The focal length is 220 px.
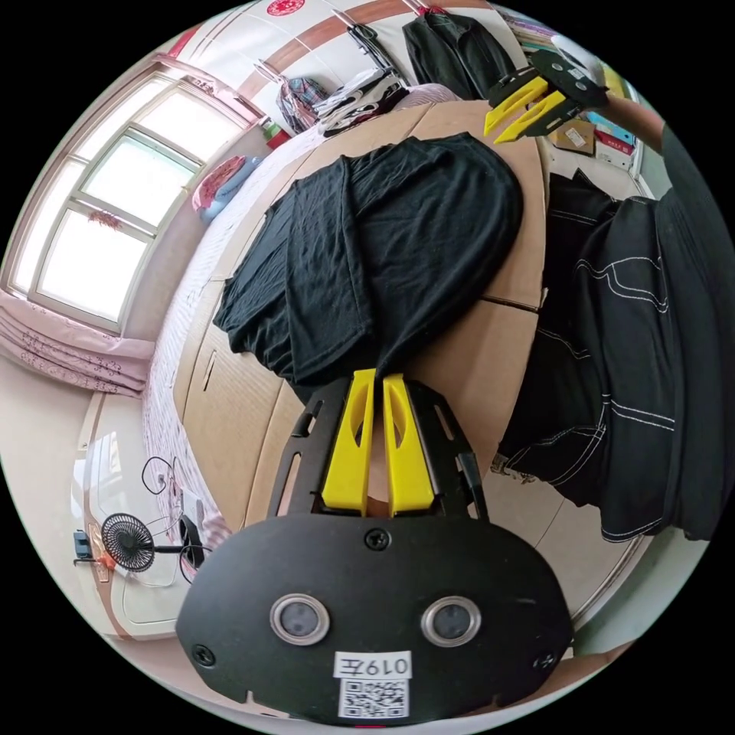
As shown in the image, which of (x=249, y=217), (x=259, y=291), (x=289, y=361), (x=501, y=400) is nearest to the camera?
(x=501, y=400)

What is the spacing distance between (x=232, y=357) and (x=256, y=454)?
0.23m

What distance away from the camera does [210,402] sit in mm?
456

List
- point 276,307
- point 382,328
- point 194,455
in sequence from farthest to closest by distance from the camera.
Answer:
point 194,455 > point 276,307 > point 382,328

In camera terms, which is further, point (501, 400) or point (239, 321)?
point (239, 321)

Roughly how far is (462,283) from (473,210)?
11.4 centimetres

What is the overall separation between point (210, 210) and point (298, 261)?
85.65 inches

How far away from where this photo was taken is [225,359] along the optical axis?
44.6 cm

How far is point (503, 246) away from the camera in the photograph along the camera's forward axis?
0.598 feet

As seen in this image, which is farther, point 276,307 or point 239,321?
point 239,321

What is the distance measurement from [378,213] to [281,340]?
243mm

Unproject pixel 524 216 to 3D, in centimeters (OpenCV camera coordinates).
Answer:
(18.3, -18.8, 17.5)

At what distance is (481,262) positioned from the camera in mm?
189

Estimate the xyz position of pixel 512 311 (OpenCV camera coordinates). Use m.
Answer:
(0.135, -0.059, 0.175)

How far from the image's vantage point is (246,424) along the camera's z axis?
0.34 m

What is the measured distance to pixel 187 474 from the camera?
53.2 centimetres

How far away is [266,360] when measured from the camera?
1.015ft

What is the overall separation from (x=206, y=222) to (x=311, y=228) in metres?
2.35

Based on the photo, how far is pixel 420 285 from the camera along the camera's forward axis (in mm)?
217

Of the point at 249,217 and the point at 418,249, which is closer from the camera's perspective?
the point at 418,249

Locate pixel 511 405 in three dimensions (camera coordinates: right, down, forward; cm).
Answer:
(12.2, 2.8, 16.3)

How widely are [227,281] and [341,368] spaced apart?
0.57 m

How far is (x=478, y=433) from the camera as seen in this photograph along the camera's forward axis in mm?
173
